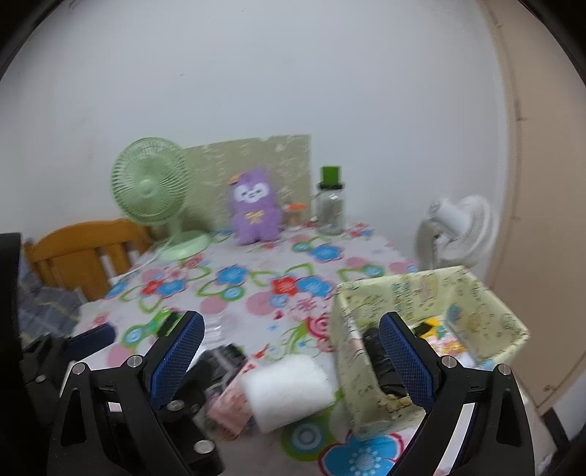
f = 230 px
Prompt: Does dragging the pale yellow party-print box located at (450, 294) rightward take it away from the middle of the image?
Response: yes

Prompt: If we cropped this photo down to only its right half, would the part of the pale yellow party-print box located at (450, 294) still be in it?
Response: yes

